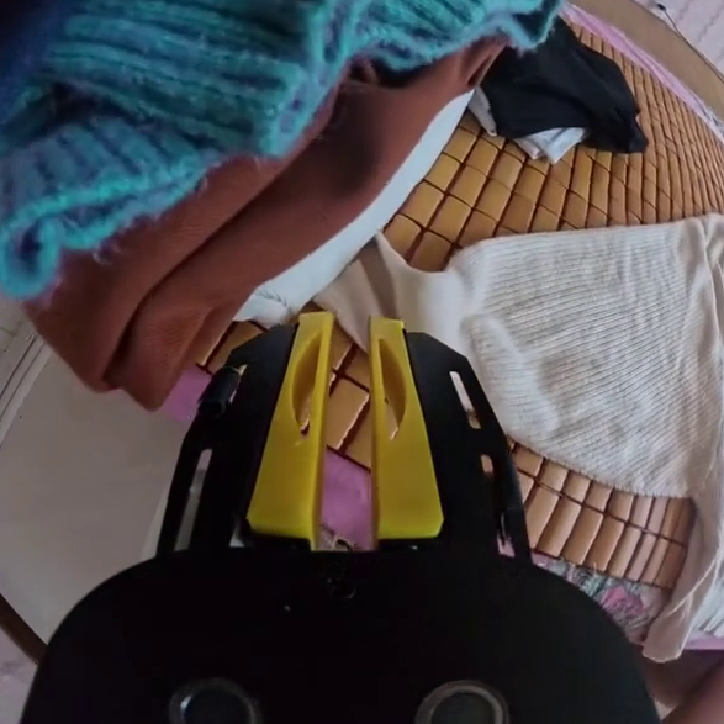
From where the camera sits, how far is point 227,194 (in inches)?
3.13

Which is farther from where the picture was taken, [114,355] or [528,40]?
[528,40]

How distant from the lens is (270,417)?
0.083m

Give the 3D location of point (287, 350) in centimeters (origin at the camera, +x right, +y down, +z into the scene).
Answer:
(-2.2, -0.3, 10.1)

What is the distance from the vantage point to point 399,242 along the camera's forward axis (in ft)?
0.776

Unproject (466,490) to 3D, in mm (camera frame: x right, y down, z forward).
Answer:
(22, 28, 71)

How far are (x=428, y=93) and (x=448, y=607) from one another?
143 mm

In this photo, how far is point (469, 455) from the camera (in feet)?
0.255

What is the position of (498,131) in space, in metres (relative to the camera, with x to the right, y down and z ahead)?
(0.126, -0.203, 0.254)

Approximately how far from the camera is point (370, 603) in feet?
0.163

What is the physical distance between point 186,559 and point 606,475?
0.274m

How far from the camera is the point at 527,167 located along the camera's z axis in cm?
26.7

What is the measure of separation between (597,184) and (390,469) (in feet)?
1.215

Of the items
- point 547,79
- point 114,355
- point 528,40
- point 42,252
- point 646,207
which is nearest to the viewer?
point 42,252

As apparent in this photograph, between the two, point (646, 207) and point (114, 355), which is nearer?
point (114, 355)

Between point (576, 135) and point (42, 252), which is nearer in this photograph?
point (42, 252)

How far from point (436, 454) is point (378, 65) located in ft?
0.390

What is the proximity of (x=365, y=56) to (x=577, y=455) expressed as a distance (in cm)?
26.2

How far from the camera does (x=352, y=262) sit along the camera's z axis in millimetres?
210

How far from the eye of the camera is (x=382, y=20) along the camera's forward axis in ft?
0.233

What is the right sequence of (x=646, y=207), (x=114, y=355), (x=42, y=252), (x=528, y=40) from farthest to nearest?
(x=646, y=207) → (x=528, y=40) → (x=114, y=355) → (x=42, y=252)

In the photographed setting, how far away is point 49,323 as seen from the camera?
2.73 inches
